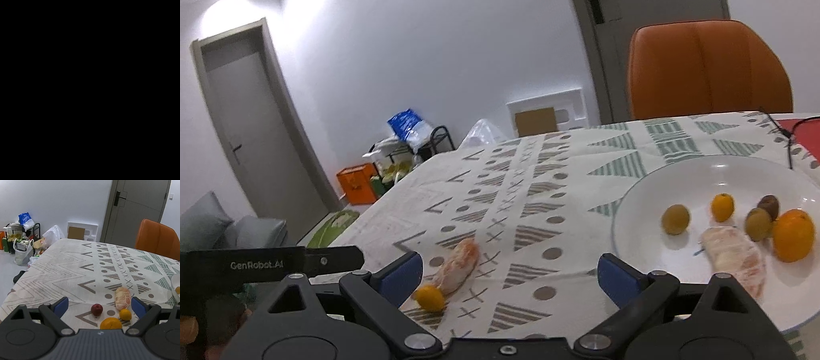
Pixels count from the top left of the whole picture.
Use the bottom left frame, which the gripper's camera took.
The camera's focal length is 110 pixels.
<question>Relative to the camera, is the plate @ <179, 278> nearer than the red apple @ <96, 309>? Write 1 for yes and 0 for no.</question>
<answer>0</answer>
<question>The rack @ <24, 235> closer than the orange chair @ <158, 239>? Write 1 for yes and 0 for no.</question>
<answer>0</answer>
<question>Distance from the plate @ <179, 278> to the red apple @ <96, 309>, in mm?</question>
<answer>331 mm</answer>
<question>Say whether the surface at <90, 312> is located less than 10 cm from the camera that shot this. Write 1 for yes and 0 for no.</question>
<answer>0</answer>
